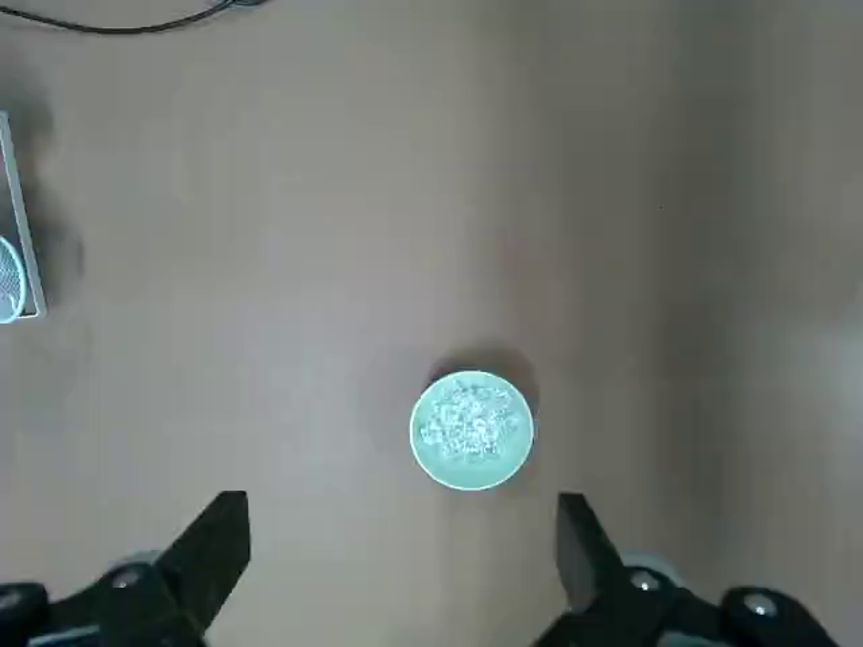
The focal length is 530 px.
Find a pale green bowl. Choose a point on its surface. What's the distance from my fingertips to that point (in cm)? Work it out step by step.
Where the fingertips would meet: pixel (406, 500), depth ≈ 15.6 cm
Pale green bowl: pixel (471, 429), depth ≈ 60.2 cm
Forward = object depth - fingertip depth = 60.2 - 15.6 = 44.6 cm
Right of the fingertips ≈ 5.1 cm
Down from the fingertips ≈ 6.2 cm
Distance = sqrt(forward^2 + right^2 + down^2) = sqrt(44.6^2 + 5.1^2 + 6.2^2) = 45.3 cm
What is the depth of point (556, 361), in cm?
61.5
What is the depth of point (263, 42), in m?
0.575
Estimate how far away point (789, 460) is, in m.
0.627
